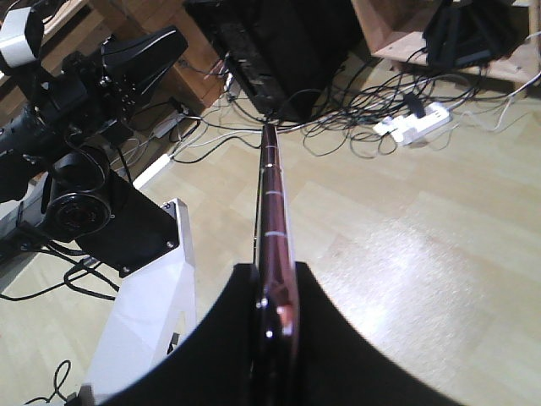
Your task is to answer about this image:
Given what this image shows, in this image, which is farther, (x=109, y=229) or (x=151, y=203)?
(x=151, y=203)

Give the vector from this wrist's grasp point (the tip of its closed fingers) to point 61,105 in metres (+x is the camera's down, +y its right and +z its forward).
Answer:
(-0.106, -0.188, 0.252)

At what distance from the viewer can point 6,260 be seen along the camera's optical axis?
0.480m

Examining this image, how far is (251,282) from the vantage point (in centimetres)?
10.0

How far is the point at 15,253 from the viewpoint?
480 mm

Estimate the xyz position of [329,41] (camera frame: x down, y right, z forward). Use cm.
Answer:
(-61.4, 23.2, 172.3)

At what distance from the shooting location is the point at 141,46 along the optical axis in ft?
1.254

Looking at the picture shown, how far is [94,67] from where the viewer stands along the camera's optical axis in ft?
1.262

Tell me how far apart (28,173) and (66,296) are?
61.36 inches

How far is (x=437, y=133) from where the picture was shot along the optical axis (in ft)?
4.624

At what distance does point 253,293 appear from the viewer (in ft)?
0.311

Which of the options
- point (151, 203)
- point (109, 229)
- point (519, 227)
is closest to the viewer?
point (109, 229)

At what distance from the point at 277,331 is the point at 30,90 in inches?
14.86

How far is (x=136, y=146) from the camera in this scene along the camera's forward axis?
2.356m

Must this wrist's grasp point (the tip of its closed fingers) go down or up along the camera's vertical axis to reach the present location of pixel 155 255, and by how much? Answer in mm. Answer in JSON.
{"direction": "down", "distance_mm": 54}

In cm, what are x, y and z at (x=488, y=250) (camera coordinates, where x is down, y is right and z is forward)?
(15.9, 57.1, 111.8)

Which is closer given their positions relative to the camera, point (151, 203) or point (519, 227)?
point (151, 203)

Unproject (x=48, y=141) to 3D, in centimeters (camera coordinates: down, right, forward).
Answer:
(-4.6, -20.9, 39.0)

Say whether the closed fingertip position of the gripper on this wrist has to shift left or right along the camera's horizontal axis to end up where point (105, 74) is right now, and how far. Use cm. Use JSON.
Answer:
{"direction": "left", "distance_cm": 15.1}

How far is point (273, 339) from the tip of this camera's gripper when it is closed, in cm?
4.0

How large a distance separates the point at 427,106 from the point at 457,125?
13.4 cm

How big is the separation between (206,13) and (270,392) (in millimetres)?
1526

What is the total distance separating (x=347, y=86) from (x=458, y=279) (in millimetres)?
943

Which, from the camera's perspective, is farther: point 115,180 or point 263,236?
point 115,180

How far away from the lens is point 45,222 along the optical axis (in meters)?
0.427

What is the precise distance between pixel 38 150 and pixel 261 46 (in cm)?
119.3

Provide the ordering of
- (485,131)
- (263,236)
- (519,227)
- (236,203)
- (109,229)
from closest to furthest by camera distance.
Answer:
(263,236), (109,229), (519,227), (485,131), (236,203)
